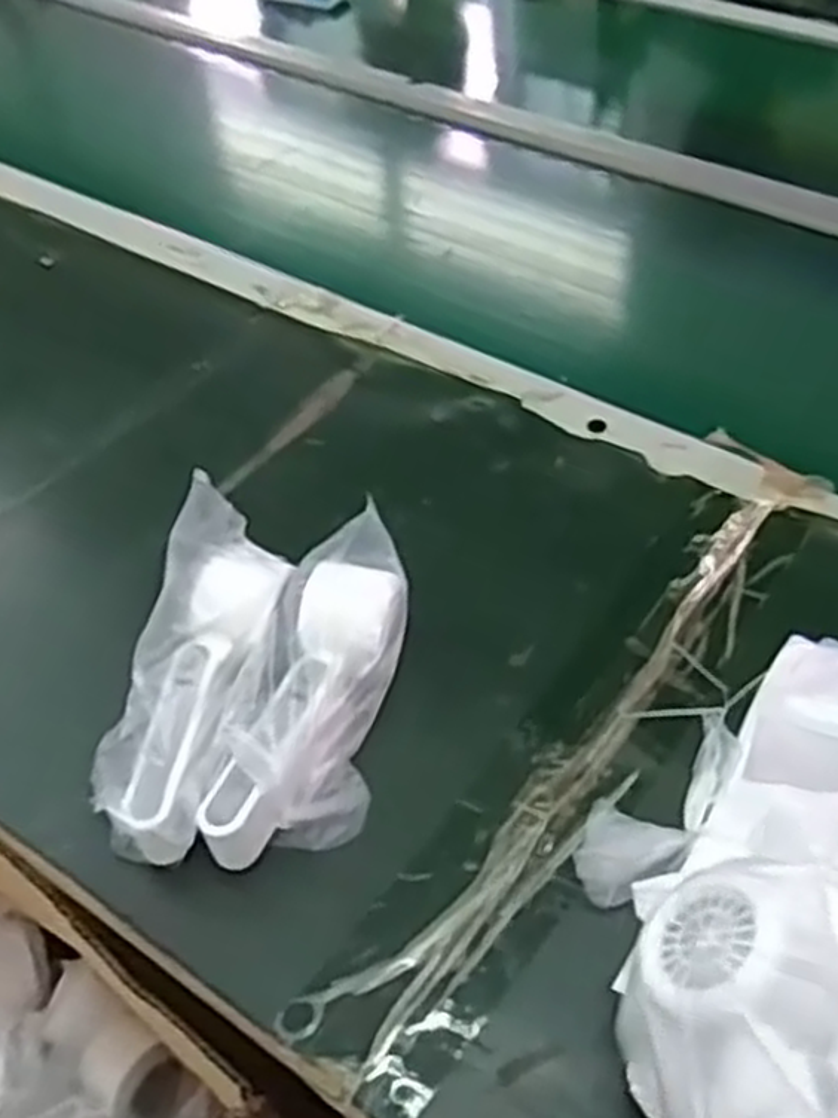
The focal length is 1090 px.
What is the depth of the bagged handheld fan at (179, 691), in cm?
53.6
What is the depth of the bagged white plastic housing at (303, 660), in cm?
54.4
